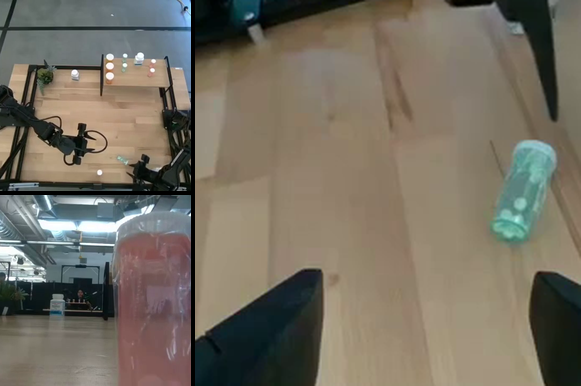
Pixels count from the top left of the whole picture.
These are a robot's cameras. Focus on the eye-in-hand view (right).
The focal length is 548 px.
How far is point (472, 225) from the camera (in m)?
0.342
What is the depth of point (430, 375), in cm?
28.8
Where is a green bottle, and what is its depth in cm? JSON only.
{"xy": [522, 188], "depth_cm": 32.7}
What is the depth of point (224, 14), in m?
0.531
